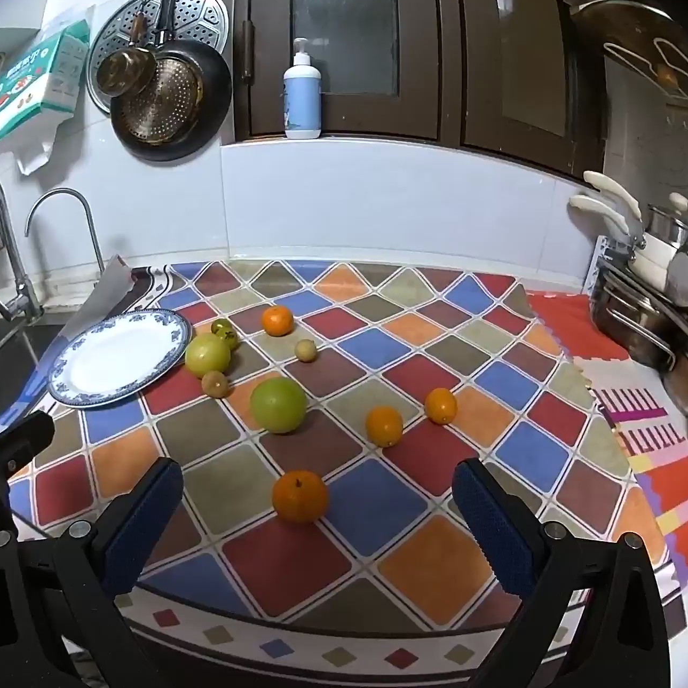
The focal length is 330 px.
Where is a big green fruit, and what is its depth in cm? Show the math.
Location: (278, 402)
Endpoints: (250, 405), (306, 405)
Span in the image = 306 - 250 = 56 px
Real span ≈ 4.9 cm
Depth = focal length * real span / span in the image = 330 * 4.9 / 56 = 28.9 cm
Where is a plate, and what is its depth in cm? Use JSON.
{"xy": [130, 349], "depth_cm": 40.2}
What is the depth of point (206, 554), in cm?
19.8
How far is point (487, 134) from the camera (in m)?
0.439
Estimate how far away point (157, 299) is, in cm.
52.9
